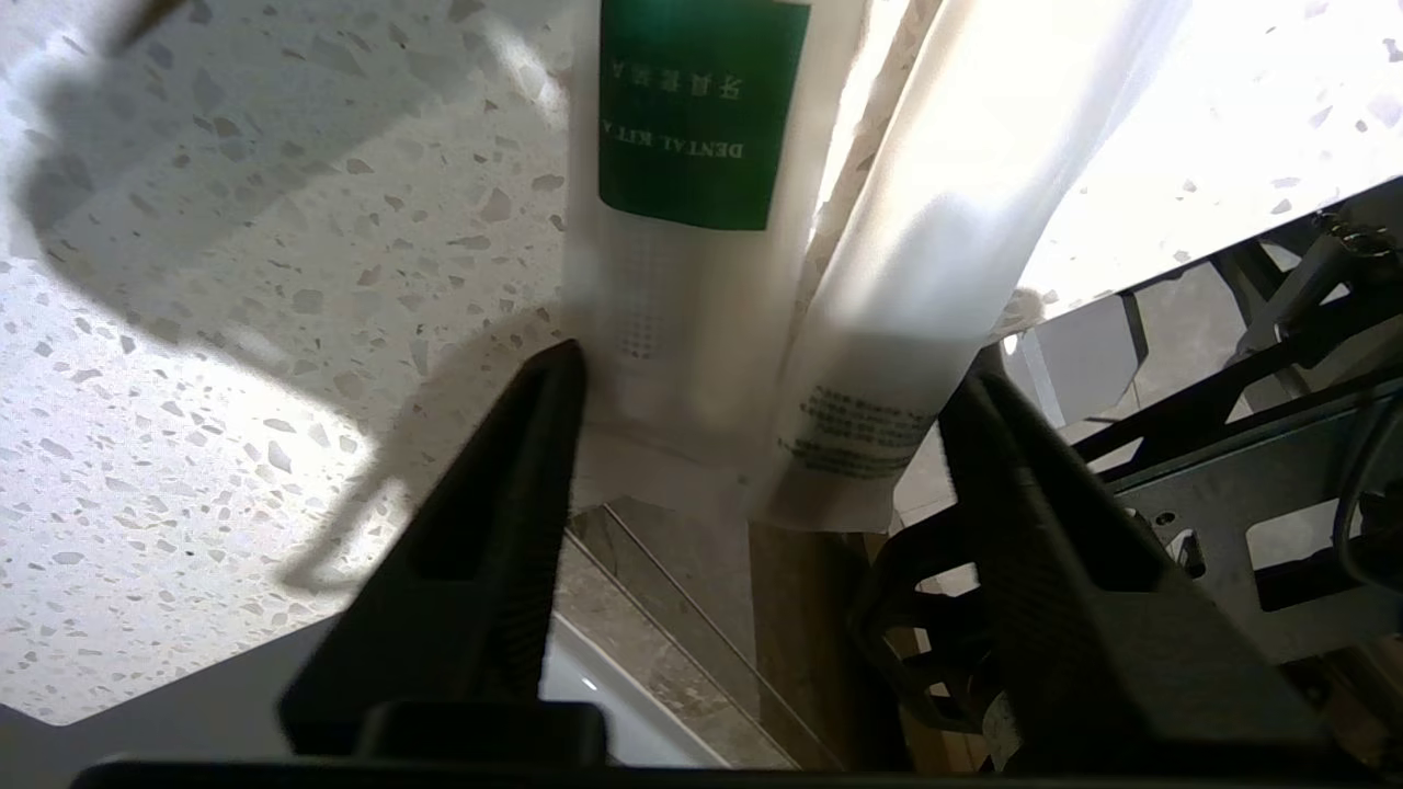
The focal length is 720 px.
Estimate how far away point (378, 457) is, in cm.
15.1
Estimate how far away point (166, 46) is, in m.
0.103
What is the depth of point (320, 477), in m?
0.153
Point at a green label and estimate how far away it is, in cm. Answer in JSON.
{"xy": [698, 56], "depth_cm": 9.0}
